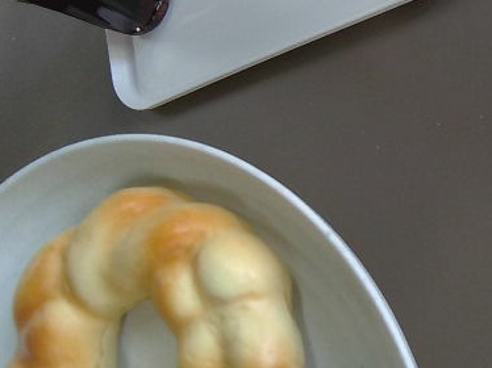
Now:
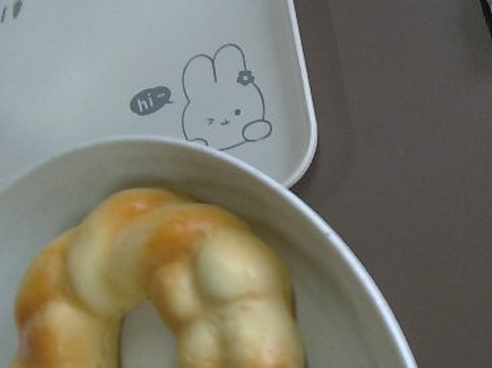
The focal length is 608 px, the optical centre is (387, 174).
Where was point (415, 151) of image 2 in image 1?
out of view
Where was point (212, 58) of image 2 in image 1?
out of view
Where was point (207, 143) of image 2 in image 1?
out of view
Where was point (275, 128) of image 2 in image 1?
out of view
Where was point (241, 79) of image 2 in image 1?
out of view
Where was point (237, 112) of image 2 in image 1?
out of view
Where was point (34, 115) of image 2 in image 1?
out of view
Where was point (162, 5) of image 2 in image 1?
out of view
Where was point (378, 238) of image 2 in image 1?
out of view
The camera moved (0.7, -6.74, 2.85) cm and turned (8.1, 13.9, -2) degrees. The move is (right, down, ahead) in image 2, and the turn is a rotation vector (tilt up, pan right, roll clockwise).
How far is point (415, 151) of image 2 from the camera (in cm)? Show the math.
In image 1: out of view, so can't triangulate
Depth by eye ≈ 32.2 cm
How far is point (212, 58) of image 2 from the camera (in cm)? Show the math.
In image 1: out of view, so can't triangulate
Depth by eye ≈ 36.3 cm
